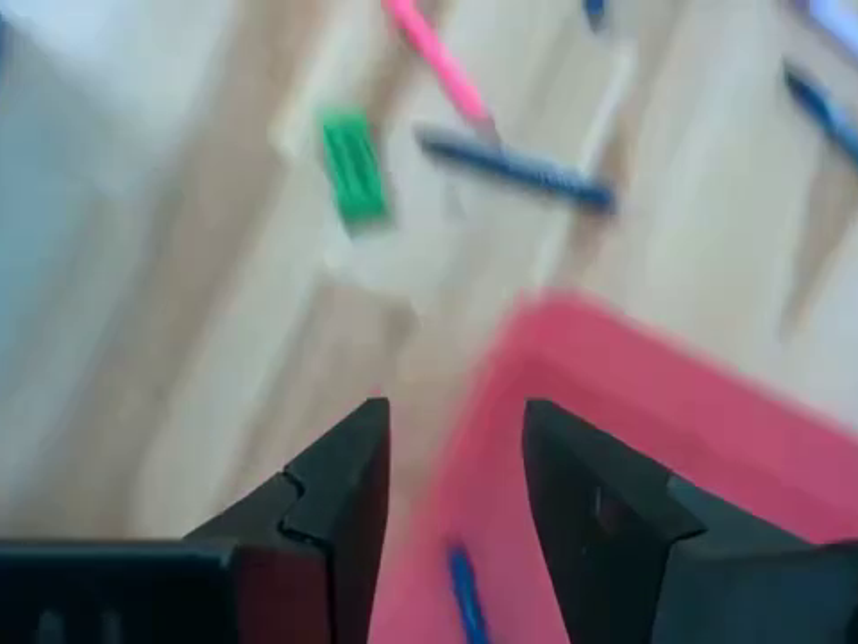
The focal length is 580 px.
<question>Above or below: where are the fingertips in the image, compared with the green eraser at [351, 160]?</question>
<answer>Below.</answer>
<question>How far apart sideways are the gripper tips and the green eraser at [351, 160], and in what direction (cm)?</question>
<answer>3.7cm to the left.</answer>
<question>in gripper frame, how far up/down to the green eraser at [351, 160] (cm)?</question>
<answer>3.8cm up.</answer>
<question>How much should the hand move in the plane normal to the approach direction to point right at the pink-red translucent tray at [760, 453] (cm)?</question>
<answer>13.7cm to the right, 7.8cm down.</answer>
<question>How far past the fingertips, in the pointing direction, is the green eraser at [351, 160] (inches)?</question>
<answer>About 6.1in.</answer>
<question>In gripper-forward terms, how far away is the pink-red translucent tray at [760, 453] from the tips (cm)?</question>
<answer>About 11.5cm.</answer>
